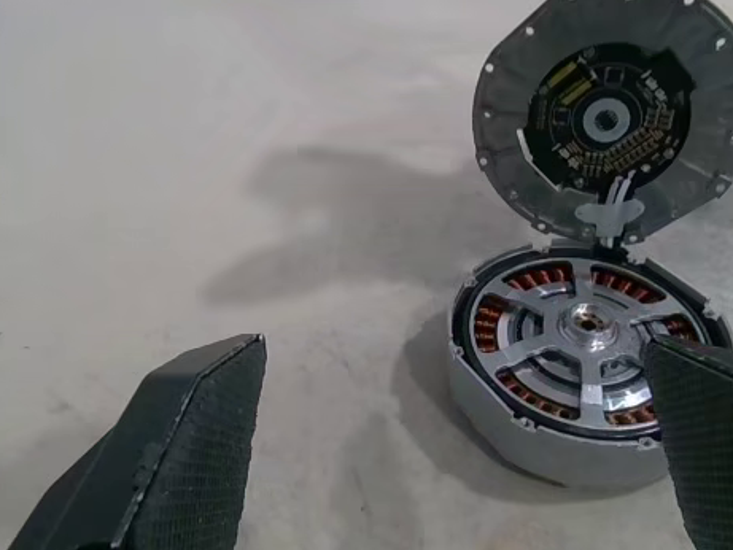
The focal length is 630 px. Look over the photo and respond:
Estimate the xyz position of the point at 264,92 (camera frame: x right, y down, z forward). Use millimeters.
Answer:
(-61, -109, 384)

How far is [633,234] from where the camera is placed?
217 mm

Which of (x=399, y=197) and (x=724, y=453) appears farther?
(x=399, y=197)

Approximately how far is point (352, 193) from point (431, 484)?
0.524 ft

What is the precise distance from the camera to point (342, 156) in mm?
326

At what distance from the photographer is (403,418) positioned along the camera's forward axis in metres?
0.197

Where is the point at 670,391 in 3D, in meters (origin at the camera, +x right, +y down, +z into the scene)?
(0.047, 0.018, 0.094)

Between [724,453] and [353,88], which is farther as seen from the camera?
[353,88]

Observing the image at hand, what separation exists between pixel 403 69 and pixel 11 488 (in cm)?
31.2

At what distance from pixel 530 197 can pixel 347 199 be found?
0.325ft

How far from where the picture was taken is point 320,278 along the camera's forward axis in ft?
0.840

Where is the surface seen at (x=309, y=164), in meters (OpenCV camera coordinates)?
(-0.029, -0.056, 0.322)

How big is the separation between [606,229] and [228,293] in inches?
5.72

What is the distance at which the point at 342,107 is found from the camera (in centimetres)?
36.5

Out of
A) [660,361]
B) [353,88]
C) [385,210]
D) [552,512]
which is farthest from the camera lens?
[353,88]

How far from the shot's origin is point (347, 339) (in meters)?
0.228

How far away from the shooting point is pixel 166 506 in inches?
2.62

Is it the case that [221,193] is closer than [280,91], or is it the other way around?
[221,193]

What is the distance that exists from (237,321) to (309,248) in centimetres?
5.0

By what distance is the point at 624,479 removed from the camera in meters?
0.166

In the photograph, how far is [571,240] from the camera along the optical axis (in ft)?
0.765

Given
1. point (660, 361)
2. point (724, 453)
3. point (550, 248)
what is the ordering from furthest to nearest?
1. point (550, 248)
2. point (660, 361)
3. point (724, 453)

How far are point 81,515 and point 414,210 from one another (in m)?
0.237
